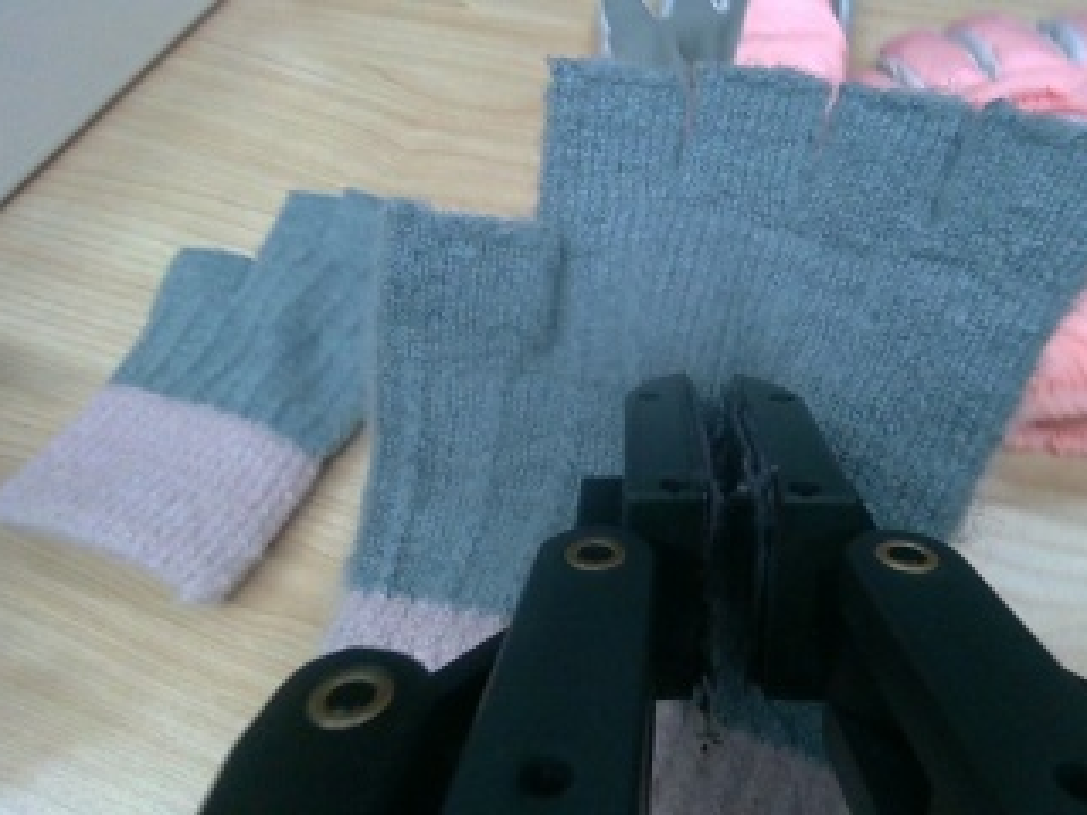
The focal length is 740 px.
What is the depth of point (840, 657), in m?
0.07
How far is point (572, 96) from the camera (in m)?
0.11
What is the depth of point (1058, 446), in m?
0.23
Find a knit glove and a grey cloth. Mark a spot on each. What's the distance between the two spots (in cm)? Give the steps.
Knit glove: at (168, 483), depth ≈ 21.5 cm
Grey cloth: at (844, 249), depth ≈ 10.8 cm
Difference in the image plane ≈ 17.3 cm
Depth difference = 21.5 − 10.8 = 10.7 cm
Straight-line distance = √(difference in the image plane² + depth difference²) = √(17.3² + 10.7²) = 20.3 cm
